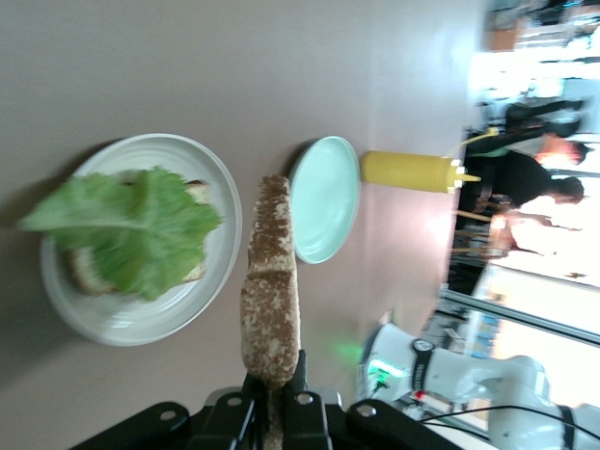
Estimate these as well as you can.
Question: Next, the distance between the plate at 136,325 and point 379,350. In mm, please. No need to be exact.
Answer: 741 millimetres.

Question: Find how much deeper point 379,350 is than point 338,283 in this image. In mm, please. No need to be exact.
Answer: 214 millimetres.

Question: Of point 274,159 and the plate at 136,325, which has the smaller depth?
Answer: The plate at 136,325.

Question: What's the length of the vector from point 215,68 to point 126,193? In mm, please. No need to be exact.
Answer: 179 millimetres.

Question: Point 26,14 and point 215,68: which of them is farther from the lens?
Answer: Point 215,68.

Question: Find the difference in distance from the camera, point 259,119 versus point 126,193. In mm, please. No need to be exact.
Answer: 168 millimetres.

